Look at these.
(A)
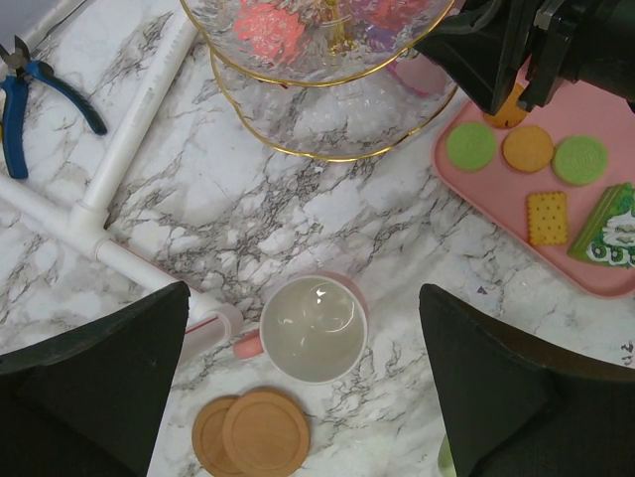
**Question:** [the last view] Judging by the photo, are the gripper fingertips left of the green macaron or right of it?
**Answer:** Left

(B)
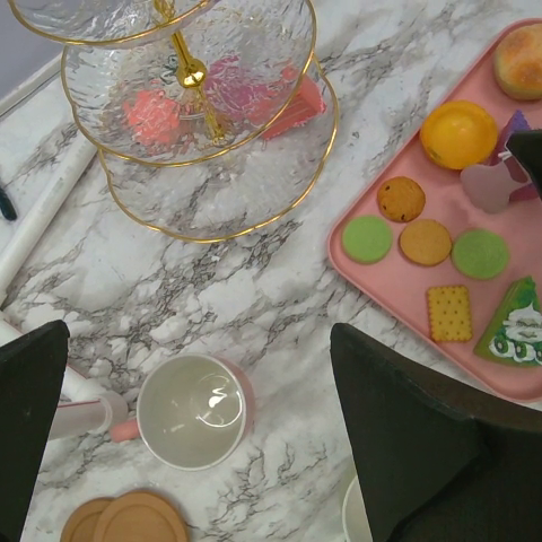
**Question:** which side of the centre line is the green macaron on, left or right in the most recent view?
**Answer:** Right

